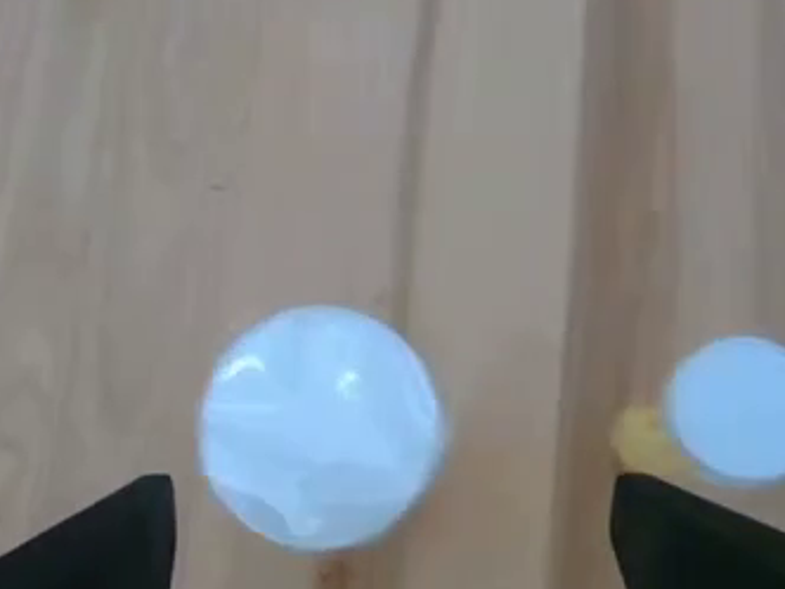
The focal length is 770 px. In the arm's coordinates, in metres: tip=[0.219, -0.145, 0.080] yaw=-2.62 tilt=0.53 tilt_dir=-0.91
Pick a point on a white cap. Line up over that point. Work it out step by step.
White cap: pixel (325, 426)
Spot straight below the gripper: (398, 512)
Offset right in the image ~ -0.013 m
Offset up in the image ~ 0.016 m
Image right, in the arm's axes = (cos(yaw), sin(yaw)) = (cos(-2.62), sin(-2.62)) = (-0.867, -0.498)
Image up, in the arm's axes = (-sin(yaw), cos(yaw)) = (0.498, -0.867)
Move = offset right * image right + offset up * image up = -0.013 * (-0.867, -0.498) + 0.016 * (0.498, -0.867) = (0.019, -0.007) m
Goal = tip + move = (0.219, -0.145) + (0.019, -0.007) = (0.238, -0.152) m
Distance to move = sqrt(0.019**2 + (-0.007)**2) = 0.02025 m
Lined up before the move (within 0.02 m)? 0.02025 >= 0.02, so no
